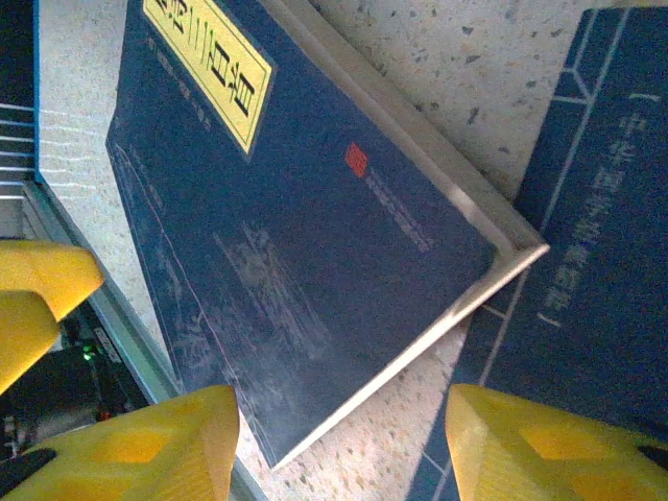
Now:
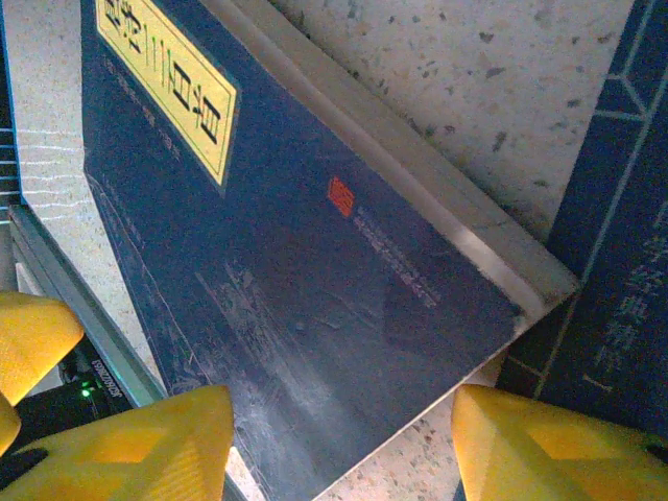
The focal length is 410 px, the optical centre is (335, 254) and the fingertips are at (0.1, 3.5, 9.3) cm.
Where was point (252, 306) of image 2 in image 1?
[265, 264]
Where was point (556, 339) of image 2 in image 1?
[519, 283]
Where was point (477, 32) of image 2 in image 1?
[460, 26]
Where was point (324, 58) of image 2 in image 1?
[345, 44]
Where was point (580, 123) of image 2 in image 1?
[535, 100]
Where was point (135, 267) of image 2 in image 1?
[149, 233]
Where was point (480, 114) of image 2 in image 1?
[459, 93]
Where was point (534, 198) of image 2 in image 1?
[500, 162]
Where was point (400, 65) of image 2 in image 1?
[397, 51]
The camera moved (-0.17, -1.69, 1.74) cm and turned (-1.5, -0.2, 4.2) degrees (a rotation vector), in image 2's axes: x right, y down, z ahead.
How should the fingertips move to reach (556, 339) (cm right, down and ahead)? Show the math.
In image 1: (519, 283)
Lens distortion: small
Corrected for the turn = (519, 283) rotated by (1.5, 0.2, -4.2) degrees = (522, 259)
Parallax in y = 259 - 339 = -80 px
Pixels from centre = 259 - 254 = 5 px
Depth = (focal length · move down - pixels from centre · move ahead) / parallax = (410 · (-1.69) - 5 · 1.74) / (-80) = (-692.9 - 8.7) / (-80) = -701.6 / (-80) = 8.8 cm
Right of the camera = (x - centre x) · depth / focal length = (556 - 335) · 8.8 / 410 = 4.7 cm
Down from the camera = (y - centre y) · depth / focal length = (339 - 254) · 8.8 / 410 = 1.8 cm
From the fingertips = (right, down, depth) - fingertips = (4.7, 1.8, 8.8) - (0.1, 3.5, 9.3) = (4.6, -1.7, -0.5) cm
If I closed now, would that point be between the fingertips? maybe
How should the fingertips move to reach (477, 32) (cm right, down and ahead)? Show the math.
In image 1: (460, 26)
Lens distortion: small
Corrected for the turn = (460, 26) rotated by (1.5, 0.2, -4.2) degrees = (446, 3)
Parallax in x = 446 - 477 = -31 px
Pixels from centre = 446 - 335 = 111 px
Depth = (focal length · move right - pixels from centre · move ahead) / parallax = (410 · (-0.17) - 111 · 1.74) / (-31) = (-69.7 - 193.14) / (-31) = -262.84 / (-31) = 8.5 cm
Right of the camera = (x - centre x) · depth / focal length = (477 - 335) · 8.5 / 410 = 2.9 cm
Down from the camera = (y - centre y) · depth / focal length = (32 - 254) · 8.5 / 410 = -4.6 cm
From the fingertips = (right, down, depth) - fingertips = (2.9, -4.6, 8.5) - (0.1, 3.5, 9.3) = (2.8, -8.1, -0.8) cm
If I closed now, would that point be between the fingertips? no
